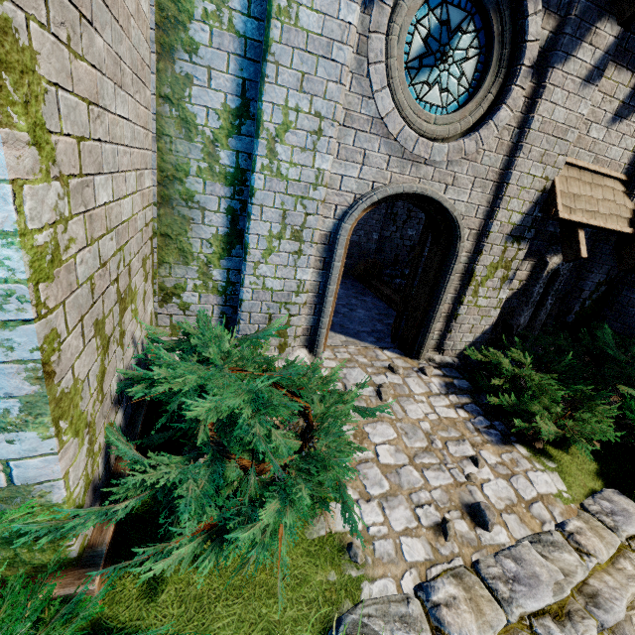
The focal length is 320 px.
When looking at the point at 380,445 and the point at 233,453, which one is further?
the point at 380,445

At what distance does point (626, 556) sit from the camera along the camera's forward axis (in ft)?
12.1

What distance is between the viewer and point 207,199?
403cm

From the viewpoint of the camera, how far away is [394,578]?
9.29 ft

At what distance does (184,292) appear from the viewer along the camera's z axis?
444cm

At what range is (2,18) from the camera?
1.05m

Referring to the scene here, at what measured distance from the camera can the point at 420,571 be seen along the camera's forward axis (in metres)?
2.93

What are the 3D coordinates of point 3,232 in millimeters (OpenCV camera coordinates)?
(-1199, -324, 1212)

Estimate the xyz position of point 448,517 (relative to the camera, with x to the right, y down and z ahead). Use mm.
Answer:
(1413, 2149, 3412)

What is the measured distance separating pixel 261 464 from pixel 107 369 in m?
1.38

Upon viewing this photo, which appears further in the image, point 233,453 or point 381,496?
point 381,496

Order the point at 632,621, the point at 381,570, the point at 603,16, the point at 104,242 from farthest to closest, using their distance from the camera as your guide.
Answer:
the point at 603,16 → the point at 632,621 → the point at 381,570 → the point at 104,242

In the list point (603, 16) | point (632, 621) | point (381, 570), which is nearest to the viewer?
point (381, 570)

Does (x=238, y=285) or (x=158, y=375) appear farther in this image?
(x=238, y=285)

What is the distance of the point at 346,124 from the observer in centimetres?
402

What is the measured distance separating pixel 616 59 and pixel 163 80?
254 inches

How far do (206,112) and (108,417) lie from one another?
11.0 feet

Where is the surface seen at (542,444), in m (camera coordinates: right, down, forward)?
(3.20, 1.81, 4.52)

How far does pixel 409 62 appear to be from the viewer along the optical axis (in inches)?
163

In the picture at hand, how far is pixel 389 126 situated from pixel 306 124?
1139mm

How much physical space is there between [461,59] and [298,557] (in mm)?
6202

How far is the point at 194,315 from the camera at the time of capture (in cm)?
462

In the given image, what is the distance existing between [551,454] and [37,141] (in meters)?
6.17
